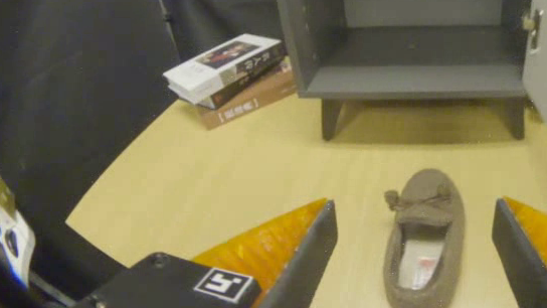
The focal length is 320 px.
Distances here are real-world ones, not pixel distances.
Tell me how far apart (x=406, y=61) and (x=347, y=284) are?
42.1cm

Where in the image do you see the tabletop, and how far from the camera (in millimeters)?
(202, 175), 604 millimeters

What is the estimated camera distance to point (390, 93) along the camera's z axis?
1.476ft

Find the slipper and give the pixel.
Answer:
(422, 257)

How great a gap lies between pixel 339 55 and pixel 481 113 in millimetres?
312

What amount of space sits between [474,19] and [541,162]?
0.396m

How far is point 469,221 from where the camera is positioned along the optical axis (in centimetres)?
36.3

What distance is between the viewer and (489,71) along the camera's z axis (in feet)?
1.336

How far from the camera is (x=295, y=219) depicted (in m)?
0.138

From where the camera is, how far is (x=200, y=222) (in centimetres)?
50.1

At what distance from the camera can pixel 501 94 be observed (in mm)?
376

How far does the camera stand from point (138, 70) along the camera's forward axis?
1046mm

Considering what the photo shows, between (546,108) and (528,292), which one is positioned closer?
(528,292)

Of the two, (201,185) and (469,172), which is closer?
(469,172)

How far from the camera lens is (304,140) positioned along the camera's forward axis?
2.036 ft

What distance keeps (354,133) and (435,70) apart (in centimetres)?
20.8

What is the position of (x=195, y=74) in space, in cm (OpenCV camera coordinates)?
(-18.2, -18.1, 69.0)

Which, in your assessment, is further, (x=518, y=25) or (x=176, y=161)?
(x=176, y=161)

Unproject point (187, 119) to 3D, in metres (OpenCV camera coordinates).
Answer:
(-0.221, -0.083, 0.795)
